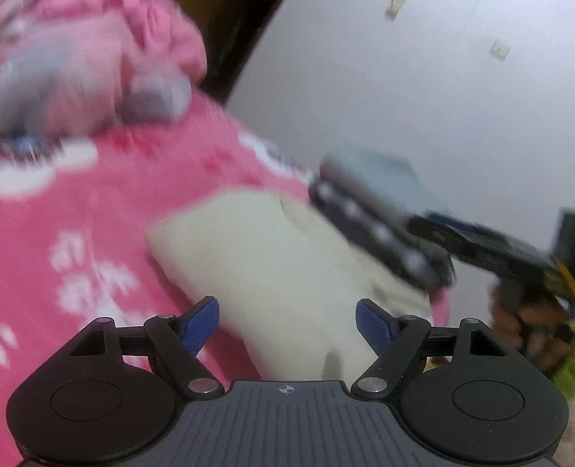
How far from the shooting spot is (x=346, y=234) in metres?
0.426

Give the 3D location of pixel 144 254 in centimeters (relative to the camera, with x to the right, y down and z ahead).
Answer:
(-14.0, 2.0, 25.4)

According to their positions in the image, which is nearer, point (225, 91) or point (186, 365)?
point (186, 365)

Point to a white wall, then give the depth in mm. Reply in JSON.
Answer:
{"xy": [420, 80], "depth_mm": 1102}

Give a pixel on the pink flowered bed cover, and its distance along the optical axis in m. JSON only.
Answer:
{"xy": [95, 213], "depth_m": 0.260}

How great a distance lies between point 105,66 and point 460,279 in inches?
56.27

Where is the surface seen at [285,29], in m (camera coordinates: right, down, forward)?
(-0.015, -1.350, 1.548)

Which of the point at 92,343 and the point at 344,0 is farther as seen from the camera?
the point at 344,0

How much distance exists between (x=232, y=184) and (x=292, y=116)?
129.2cm

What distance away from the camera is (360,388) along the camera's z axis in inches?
2.39

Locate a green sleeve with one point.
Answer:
(572, 362)

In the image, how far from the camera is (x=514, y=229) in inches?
37.07

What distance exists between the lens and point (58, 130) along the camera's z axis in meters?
0.299

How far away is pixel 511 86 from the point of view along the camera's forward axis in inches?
32.42

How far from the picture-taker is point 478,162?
1.009 metres

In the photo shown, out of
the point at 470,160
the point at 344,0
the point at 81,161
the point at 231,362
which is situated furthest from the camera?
the point at 344,0

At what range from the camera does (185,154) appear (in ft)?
1.584

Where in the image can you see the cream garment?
[271, 260]

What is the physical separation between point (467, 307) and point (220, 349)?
4.285ft

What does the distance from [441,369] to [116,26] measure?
32.14 inches

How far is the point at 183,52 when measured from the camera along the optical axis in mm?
742
